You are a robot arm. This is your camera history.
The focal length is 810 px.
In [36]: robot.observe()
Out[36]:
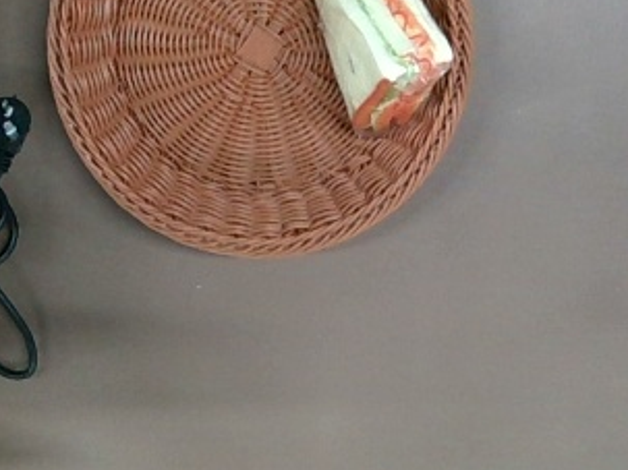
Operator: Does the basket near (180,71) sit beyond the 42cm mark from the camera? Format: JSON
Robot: {"answer": true}
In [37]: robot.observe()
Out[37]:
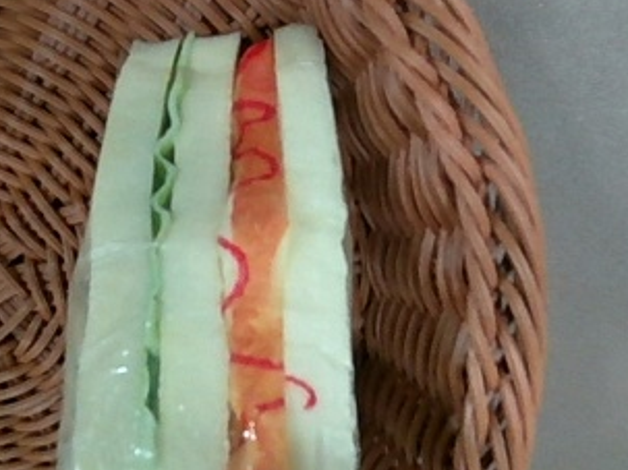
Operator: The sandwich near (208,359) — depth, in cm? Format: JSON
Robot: {"answer_cm": 13.5}
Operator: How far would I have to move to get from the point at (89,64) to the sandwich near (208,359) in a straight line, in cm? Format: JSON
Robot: {"answer_cm": 9.6}
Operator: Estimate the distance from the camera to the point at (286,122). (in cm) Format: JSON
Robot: {"answer_cm": 15.6}
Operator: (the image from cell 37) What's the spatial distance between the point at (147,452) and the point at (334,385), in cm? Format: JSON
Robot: {"answer_cm": 3.2}
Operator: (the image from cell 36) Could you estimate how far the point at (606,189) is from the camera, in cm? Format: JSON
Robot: {"answer_cm": 62.8}
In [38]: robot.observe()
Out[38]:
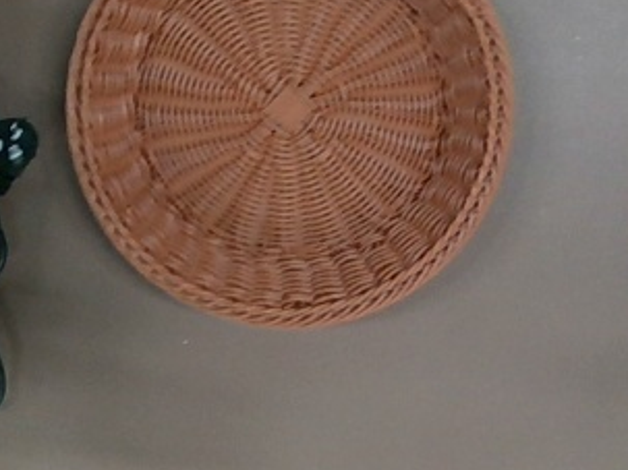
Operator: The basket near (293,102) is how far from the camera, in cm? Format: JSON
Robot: {"answer_cm": 55.4}
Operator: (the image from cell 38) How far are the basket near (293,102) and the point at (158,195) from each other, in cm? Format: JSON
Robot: {"answer_cm": 11.6}
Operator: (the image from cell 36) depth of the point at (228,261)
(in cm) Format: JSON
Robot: {"answer_cm": 63.7}
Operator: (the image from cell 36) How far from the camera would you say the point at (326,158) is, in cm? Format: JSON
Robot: {"answer_cm": 59.7}
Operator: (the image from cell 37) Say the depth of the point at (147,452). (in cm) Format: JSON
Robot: {"answer_cm": 12.8}
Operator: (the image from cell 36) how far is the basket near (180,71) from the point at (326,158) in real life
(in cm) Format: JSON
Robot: {"answer_cm": 12.4}
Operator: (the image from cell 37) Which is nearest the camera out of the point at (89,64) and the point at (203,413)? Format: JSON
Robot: {"answer": "point at (203,413)"}
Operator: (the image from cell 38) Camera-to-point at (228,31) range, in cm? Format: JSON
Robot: {"answer_cm": 54.4}
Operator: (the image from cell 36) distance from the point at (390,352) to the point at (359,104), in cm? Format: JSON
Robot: {"answer_cm": 22.5}
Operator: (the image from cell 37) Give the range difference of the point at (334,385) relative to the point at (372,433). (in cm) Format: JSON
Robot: {"answer_cm": -5.9}
